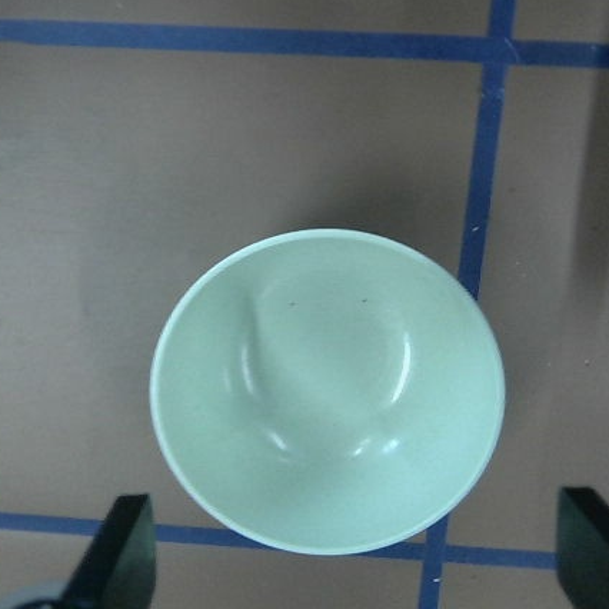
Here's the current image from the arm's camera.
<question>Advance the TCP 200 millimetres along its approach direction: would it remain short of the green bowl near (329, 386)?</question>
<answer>No.</answer>
